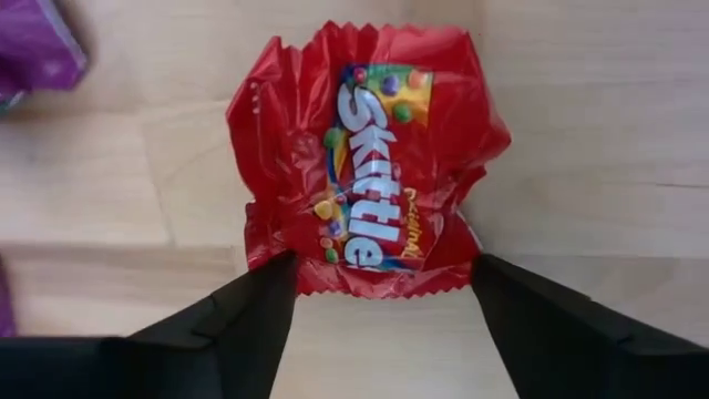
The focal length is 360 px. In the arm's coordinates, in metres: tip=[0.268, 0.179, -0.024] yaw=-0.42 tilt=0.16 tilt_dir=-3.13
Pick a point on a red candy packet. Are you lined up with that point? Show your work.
Red candy packet: at (368, 126)
Going straight down, the gripper lands at: (389, 262)
Error right in the picture ≈ -0.005 m
Error up in the picture ≈ 0.046 m
Picture right, in the arm's axes = (cos(yaw), sin(yaw)) = (cos(-0.42), sin(-0.42)) = (0.913, -0.408)
Picture up, in the arm's axes = (-sin(yaw), cos(yaw)) = (0.408, 0.913)
Move = error right × picture right + error up × picture up = -0.005 × (0.913, -0.408) + 0.046 × (0.408, 0.913) = (0.014, 0.044) m
New position = tip + move = (0.268, 0.179) + (0.014, 0.044) = (0.282, 0.223) m
Length of the move = √(0.014² + 0.044²) = 0.046 m
Lined up (within 0.02 m)? 0.046 ≥ 0.02, so no
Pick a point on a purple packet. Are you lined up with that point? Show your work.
Purple packet: at (42, 57)
Going straight down, the gripper lands at: (389, 262)
Error right in the picture ≈ -0.085 m
Error up in the picture ≈ 0.058 m
Picture right, in the arm's axes = (cos(yaw), sin(yaw)) = (cos(-0.42), sin(-0.42)) = (0.913, -0.408)
Picture up, in the arm's axes = (-sin(yaw), cos(yaw)) = (0.408, 0.913)
Move = error right × picture right + error up × picture up = -0.085 × (0.913, -0.408) + 0.058 × (0.408, 0.913) = (-0.054, 0.088) m
New position = tip + move = (0.268, 0.179) + (-0.054, 0.088) = (0.214, 0.267) m
Length of the move = √((-0.054)² + 0.088²) = 0.103 m
Lined up (within 0.02 m)? 0.103 ≥ 0.02, so no
